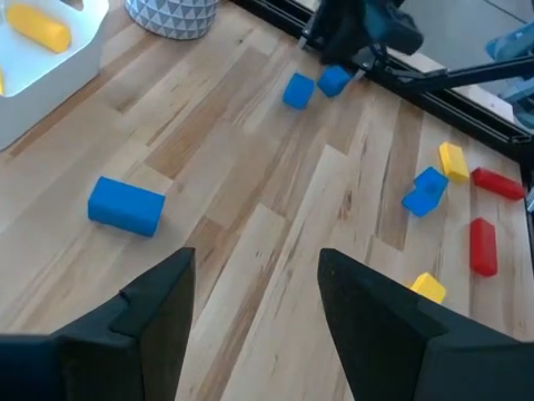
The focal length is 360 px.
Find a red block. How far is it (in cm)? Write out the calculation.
Pixel: (488, 179)
Opposite edges: (472, 173), (524, 195)
Apparent span = sqrt((524 - 472)^2 + (195 - 173)^2) = 56 px
True span ≈ 8.5 cm
Distance = focal length * true span / apparent span = 360 * 8.5 / 56 = 54.6 cm
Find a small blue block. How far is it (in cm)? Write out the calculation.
Pixel: (300, 85)
Opposite edges: (291, 106), (305, 76)
Apparent span = sqrt((305 - 291)^2 + (106 - 76)^2) = 33 px
True span ≈ 4.5 cm
Distance = focal length * true span / apparent span = 360 * 4.5 / 33 = 49.1 cm
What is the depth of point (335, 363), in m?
0.327
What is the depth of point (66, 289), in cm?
29.4
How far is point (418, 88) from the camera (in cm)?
58.7
